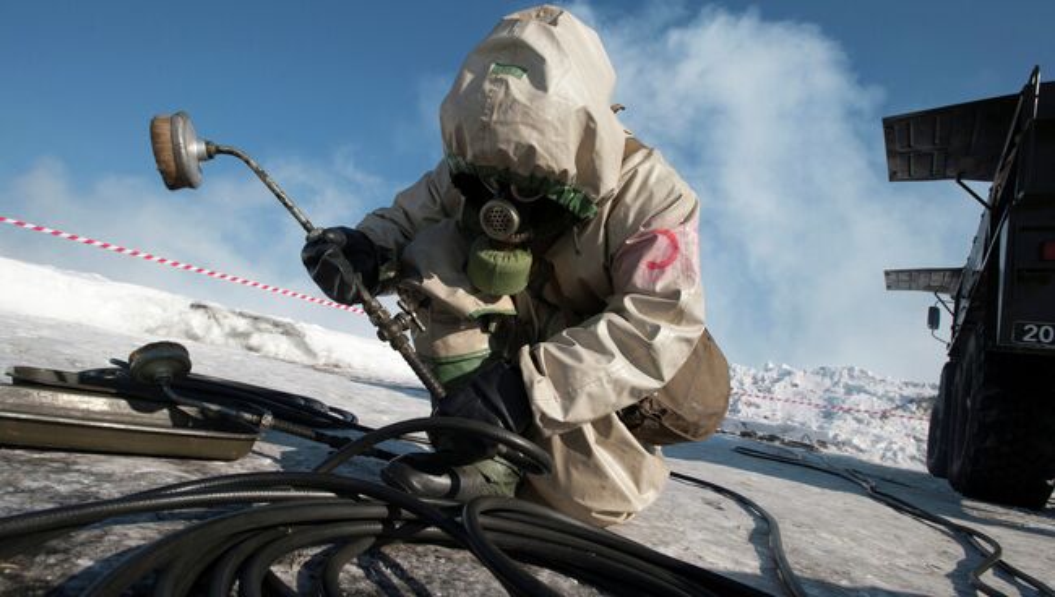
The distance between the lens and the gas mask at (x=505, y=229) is 1.6 m.
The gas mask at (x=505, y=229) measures 0.2 m across.
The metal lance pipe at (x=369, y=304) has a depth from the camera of 1.7 m.
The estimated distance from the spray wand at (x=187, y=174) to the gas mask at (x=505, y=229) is 0.6 m.
